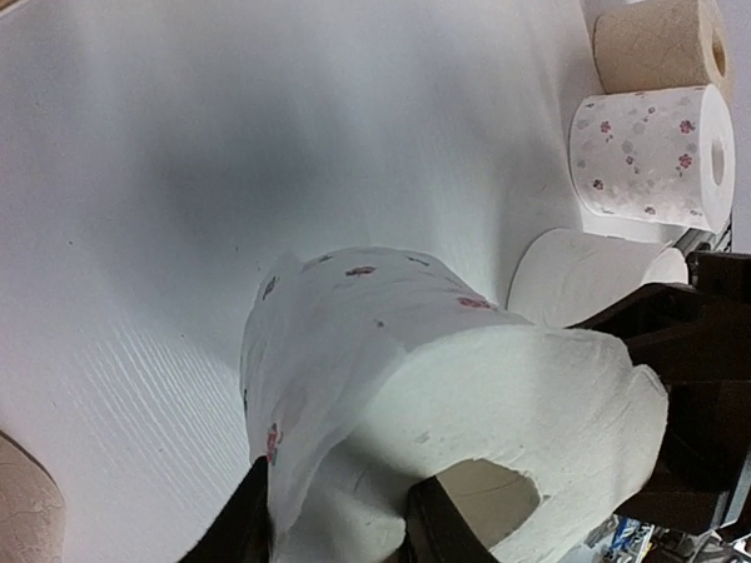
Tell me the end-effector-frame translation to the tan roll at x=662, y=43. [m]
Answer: 0.258 m to the right, 0.138 m up and 0.234 m forward.
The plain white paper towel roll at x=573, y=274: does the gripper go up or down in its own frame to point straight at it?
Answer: Down.
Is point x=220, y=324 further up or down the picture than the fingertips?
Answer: Up.
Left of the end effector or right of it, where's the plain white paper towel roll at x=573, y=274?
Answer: Right.
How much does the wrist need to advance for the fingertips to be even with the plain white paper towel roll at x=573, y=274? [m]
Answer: About 0.160 m.
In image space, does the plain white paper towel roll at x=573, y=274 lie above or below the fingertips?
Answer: Above.
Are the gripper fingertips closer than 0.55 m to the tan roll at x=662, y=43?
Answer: Yes.
